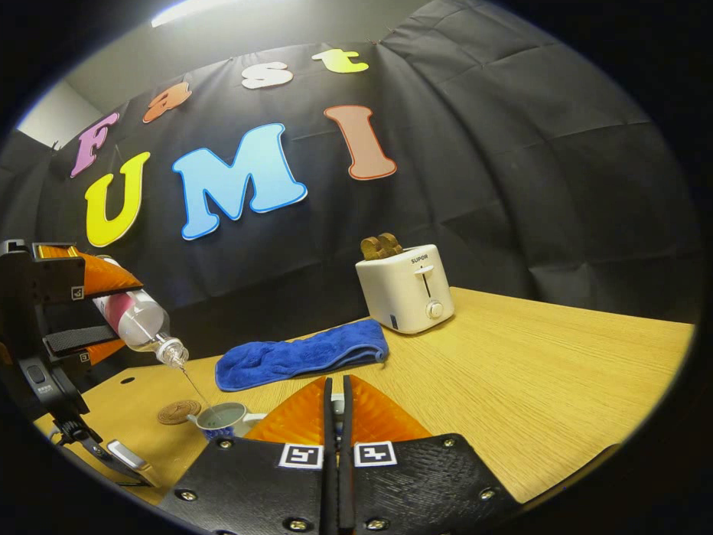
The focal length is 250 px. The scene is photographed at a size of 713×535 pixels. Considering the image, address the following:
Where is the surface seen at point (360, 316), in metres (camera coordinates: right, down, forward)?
(0.013, 0.157, 0.685)

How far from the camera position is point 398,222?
727 millimetres

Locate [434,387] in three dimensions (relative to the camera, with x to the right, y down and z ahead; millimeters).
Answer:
(96, 159, 248)

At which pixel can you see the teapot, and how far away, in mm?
[222, 419], 173 mm

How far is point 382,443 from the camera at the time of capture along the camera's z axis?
0.064 m

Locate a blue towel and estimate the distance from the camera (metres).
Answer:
(299, 355), 0.421 metres

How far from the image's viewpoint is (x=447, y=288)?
1.482ft

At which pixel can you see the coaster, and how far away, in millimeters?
(179, 412), 256 millimeters

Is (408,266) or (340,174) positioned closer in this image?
(408,266)

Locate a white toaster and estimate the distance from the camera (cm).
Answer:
[406,288], 42.9 cm

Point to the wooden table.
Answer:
[532, 396]

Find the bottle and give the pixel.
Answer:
[138,316]

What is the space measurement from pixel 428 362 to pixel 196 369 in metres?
0.566

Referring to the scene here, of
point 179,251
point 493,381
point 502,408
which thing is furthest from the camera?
point 179,251

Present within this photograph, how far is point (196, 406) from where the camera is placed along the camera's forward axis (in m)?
0.281

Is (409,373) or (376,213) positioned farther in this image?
(376,213)

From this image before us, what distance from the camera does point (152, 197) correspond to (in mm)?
555

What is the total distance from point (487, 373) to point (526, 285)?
1.518ft

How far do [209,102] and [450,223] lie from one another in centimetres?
103.4

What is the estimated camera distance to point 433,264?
0.437 m

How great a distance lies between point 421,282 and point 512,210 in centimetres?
38.2

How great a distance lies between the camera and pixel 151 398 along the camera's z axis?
31.1 cm

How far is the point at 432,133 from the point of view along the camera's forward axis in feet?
2.240
